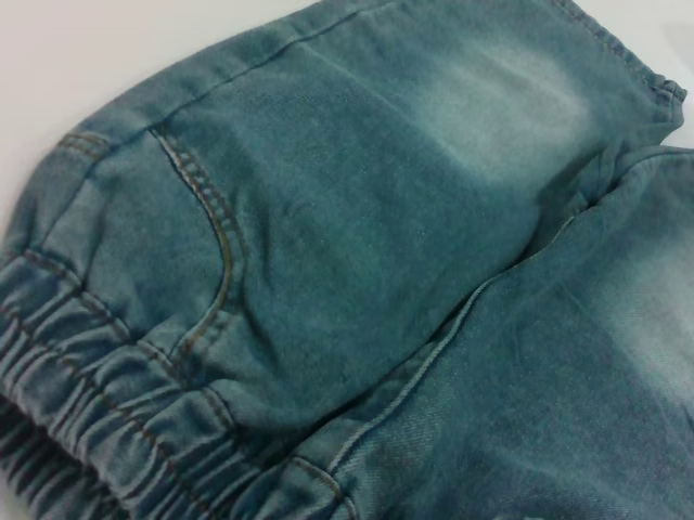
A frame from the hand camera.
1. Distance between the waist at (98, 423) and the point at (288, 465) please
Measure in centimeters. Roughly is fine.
6 centimeters
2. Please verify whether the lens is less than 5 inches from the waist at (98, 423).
no
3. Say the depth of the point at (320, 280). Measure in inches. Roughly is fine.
11 inches
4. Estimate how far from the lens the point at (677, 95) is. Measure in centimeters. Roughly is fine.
52 centimeters
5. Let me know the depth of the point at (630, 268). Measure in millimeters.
380 millimeters
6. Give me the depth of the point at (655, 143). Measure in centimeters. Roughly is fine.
45 centimeters
